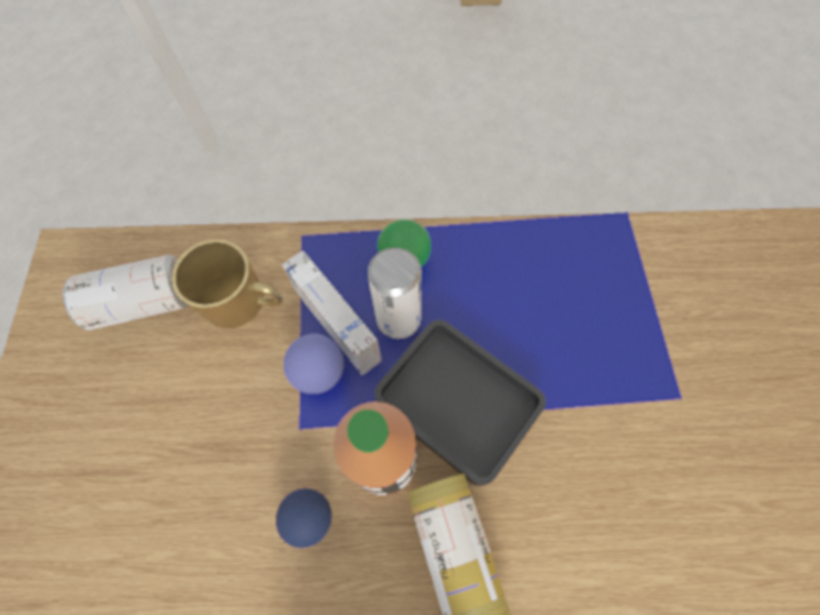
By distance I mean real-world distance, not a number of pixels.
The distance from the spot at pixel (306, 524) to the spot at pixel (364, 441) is 7.1 inches.
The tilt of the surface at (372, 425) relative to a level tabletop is 0 deg.
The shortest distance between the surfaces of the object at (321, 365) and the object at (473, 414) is 1.6 inches.
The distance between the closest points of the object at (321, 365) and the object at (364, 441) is 2.5 inches.
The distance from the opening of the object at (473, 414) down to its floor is 0.8 inches.
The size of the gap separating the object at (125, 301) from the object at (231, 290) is 0.3 inches.
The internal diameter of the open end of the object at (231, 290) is 3.1 inches.
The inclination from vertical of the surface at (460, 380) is 90 deg.
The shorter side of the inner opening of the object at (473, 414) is 4.3 inches.
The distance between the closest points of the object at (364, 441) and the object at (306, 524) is 1.4 inches.
